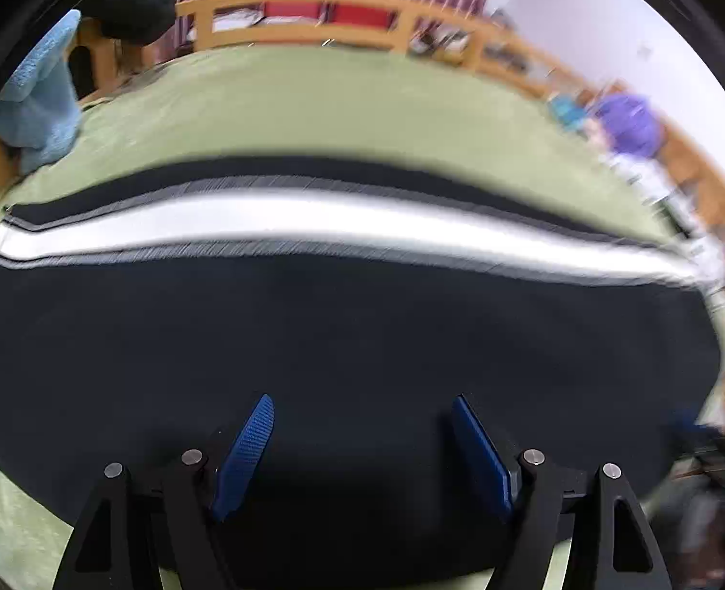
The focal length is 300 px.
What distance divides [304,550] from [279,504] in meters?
0.023

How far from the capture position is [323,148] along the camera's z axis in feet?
0.920

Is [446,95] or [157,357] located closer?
[157,357]

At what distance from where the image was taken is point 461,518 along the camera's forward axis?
0.331ft

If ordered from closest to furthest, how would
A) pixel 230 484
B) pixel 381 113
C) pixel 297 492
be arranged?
pixel 230 484 < pixel 297 492 < pixel 381 113

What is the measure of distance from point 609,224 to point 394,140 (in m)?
0.366

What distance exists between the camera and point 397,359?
0.141 metres

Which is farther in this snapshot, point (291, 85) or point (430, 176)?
point (291, 85)

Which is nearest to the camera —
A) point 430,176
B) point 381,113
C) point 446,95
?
point 430,176

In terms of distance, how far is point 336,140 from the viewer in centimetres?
29.5

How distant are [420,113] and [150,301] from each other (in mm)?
455

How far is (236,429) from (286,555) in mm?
63

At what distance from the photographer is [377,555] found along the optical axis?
8.8cm

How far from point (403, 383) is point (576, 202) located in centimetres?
41.7

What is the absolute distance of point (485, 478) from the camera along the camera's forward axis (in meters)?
0.072

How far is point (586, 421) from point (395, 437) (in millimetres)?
135

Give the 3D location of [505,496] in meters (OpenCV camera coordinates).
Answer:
(0.039, 0.053, 0.059)

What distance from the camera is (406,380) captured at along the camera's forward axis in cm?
13.5

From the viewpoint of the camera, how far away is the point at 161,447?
0.315 ft

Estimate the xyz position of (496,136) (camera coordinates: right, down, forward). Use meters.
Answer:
(0.231, -0.280, 0.427)

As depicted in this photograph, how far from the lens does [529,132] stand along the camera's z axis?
52.9cm

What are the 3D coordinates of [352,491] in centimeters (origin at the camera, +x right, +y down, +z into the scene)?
(-0.4, 8.1, 10.4)

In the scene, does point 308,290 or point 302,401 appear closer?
point 302,401
